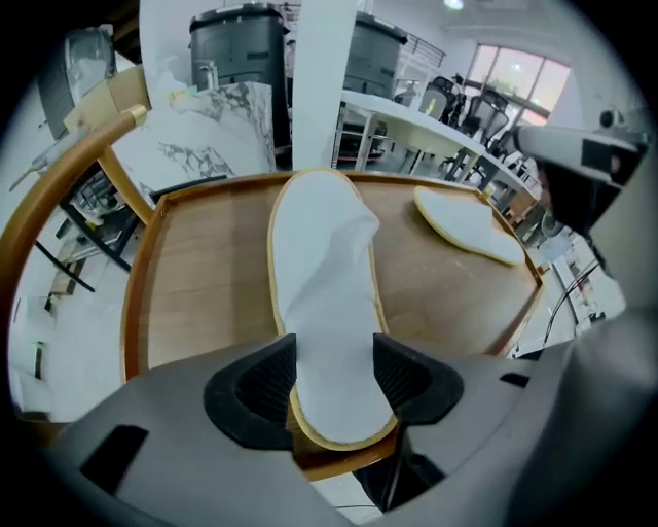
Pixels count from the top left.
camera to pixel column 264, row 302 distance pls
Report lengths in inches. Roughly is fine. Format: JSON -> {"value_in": 5}
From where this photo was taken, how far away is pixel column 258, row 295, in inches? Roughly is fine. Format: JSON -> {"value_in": 5}
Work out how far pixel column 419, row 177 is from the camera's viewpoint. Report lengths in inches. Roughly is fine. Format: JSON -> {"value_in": 10}
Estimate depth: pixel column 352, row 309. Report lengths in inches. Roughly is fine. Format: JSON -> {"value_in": 4}
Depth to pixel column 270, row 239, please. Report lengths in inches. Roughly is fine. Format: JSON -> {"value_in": 5}
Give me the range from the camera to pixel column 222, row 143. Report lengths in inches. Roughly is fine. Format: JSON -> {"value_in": 10}
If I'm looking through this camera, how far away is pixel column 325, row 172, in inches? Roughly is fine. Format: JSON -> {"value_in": 6}
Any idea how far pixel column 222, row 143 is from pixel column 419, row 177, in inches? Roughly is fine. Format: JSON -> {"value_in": 17}
